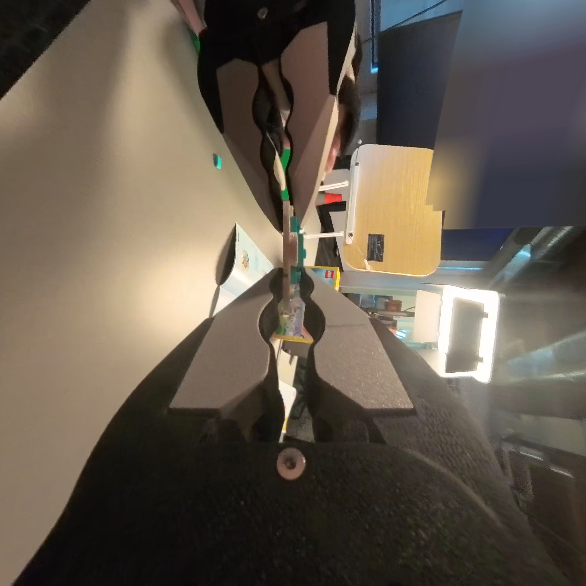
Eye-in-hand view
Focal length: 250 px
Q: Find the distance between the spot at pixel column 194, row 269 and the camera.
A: 0.344 metres
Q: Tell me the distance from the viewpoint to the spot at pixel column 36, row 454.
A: 0.196 metres
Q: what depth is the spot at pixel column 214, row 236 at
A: 0.381 metres
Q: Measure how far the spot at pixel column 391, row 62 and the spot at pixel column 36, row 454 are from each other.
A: 1.602 metres
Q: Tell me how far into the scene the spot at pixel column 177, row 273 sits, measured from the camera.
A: 0.316 metres
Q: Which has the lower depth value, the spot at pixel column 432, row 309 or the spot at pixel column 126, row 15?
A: the spot at pixel column 126, row 15
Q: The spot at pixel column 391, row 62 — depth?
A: 1.097 metres
